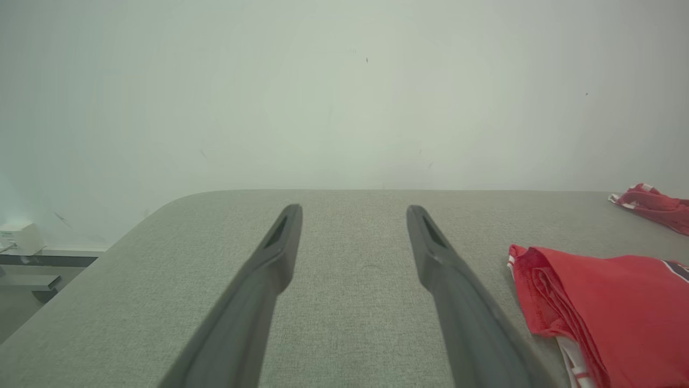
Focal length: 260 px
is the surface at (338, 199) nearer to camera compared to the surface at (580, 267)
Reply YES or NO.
NO.
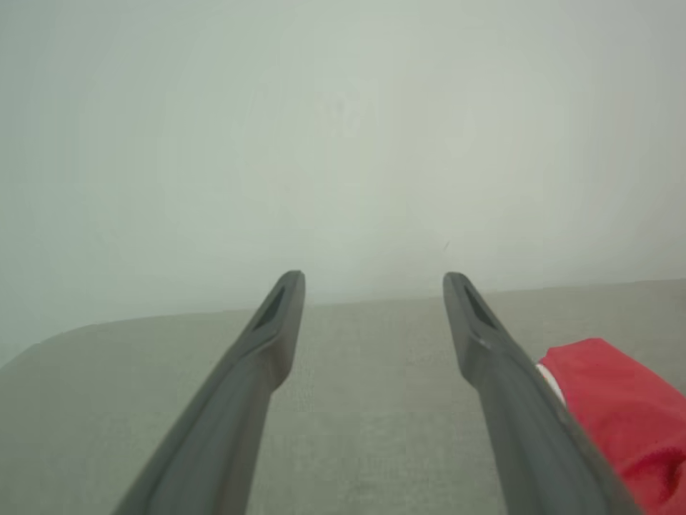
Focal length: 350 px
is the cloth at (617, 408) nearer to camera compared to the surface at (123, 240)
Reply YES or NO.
YES.
